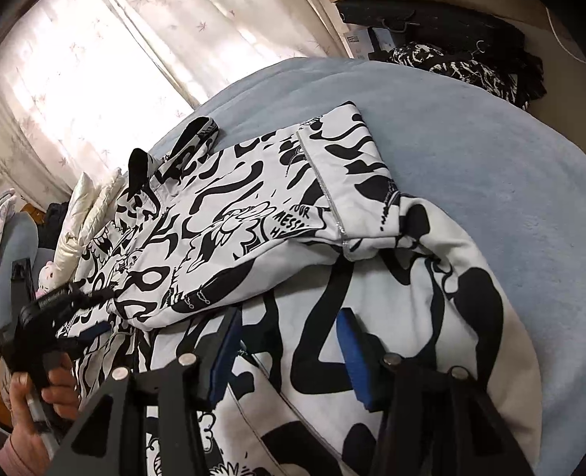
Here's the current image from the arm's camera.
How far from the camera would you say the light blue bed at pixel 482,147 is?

Its depth is about 5.5 inches.

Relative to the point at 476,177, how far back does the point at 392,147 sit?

My estimate is 2.3 inches.

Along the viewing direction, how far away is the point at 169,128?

It's roughly 43.7 inches from the lens.

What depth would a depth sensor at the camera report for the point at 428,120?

The camera is 7.5 inches from the point at 428,120.

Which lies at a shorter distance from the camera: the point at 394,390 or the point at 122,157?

Closer: the point at 394,390

